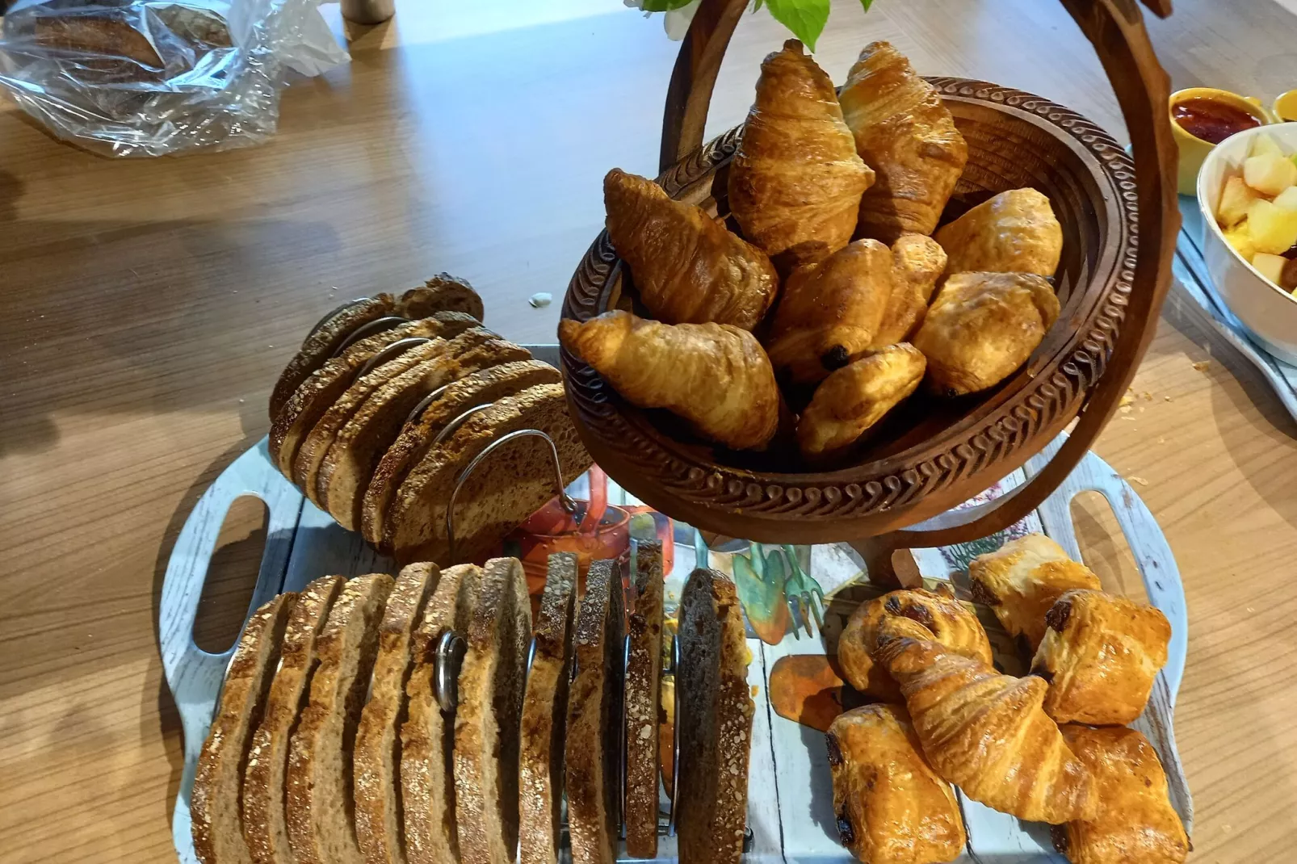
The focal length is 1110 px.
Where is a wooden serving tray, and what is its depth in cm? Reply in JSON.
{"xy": [773, 736], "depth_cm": 51.1}
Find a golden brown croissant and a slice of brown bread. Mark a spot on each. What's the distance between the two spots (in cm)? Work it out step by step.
Golden brown croissant: pixel (796, 164), depth ≈ 40.8 cm
Slice of brown bread: pixel (644, 703), depth ≈ 43.7 cm
Offset in the image plane ≈ 21.3 cm
Depth offset = 43.7 − 40.8 = 2.9 cm
Straight-line distance = √(offset in the image plane² + depth offset²) = √(21.3² + 2.9²) = 21.5 cm
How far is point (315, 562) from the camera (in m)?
0.575
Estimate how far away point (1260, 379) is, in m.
0.674
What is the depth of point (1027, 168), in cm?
44.0
